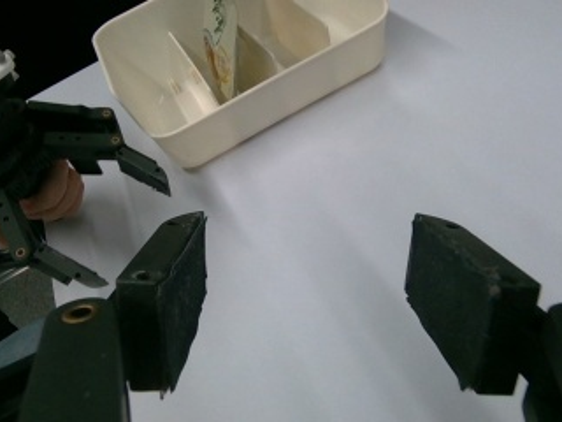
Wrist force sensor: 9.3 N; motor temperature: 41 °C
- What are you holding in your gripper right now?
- My gripper is open and isn't holding anything.
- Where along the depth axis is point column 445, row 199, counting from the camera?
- ~0.257 m.
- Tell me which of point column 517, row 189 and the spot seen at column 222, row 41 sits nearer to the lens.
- Point column 517, row 189.
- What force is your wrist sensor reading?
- My wrist force sensor is reading 9.3 N.
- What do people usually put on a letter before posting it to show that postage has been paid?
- A postage stamp
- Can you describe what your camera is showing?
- A cream-coloured container with dividers and a printed item inside sits on a white table, with dark gripper jaws in front and another black gripper by a person's hand at the left.
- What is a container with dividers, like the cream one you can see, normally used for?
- Sorting and storing small items
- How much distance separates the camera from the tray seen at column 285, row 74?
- ~0.300 m.
